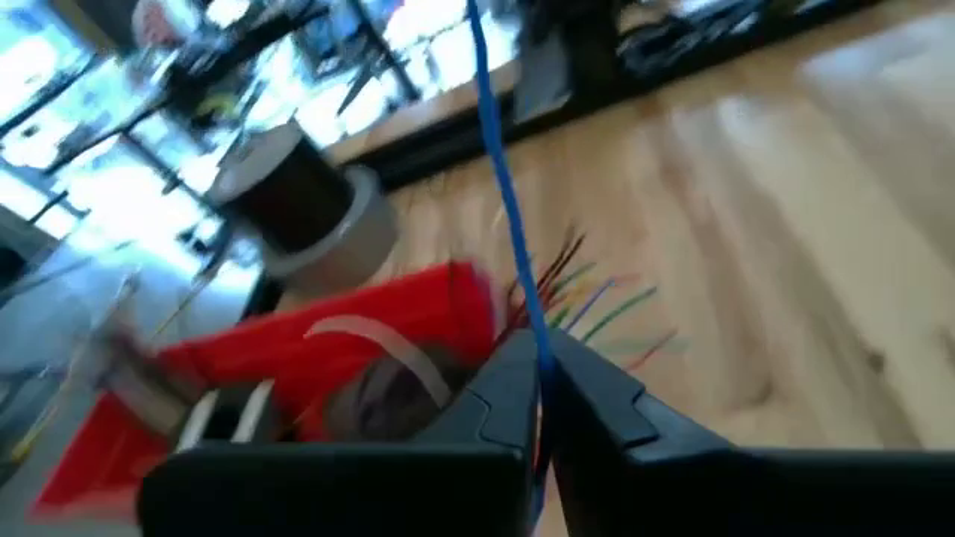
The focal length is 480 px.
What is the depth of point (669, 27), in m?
0.424
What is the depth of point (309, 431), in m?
0.294
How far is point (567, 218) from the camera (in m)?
0.370
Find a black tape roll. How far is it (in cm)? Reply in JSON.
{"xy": [279, 191], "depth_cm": 38.1}
